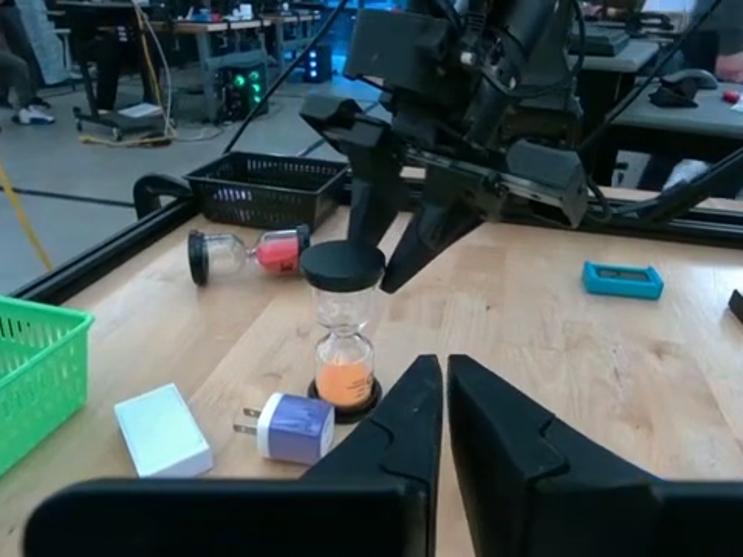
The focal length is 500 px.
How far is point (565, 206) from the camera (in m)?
0.247
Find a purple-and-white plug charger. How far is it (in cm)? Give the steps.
Location: (299, 429)
Endpoints: (279, 460), (289, 394)
Apparent span = √((289 - 279)² + (460 - 394)²) = 67 px
True span ≈ 3.4 cm
Distance from the camera = focal length · true span / apparent span = 500 · 3.4 / 67 = 25.4 cm
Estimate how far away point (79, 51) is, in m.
3.484
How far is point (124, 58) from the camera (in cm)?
363.2
